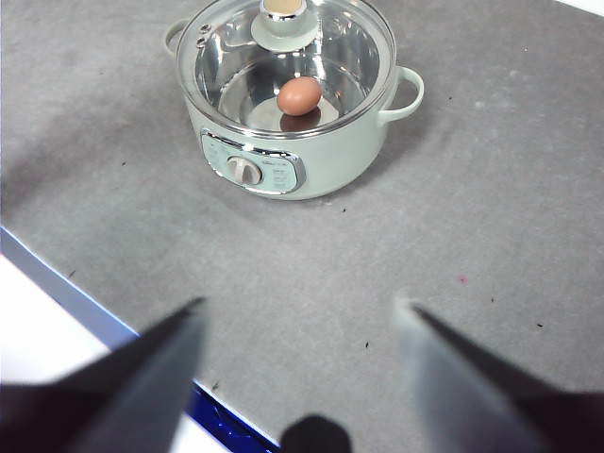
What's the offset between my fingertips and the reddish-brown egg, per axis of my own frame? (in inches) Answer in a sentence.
The three-part move needed to put the fingertips on the reddish-brown egg is 0.4 inches to the left, 1.3 inches up and 16.3 inches forward.

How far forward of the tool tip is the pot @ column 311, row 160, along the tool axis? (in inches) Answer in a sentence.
The approach depth from the fingertips to the pot is about 12.7 inches.

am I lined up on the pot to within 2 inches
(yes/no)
yes

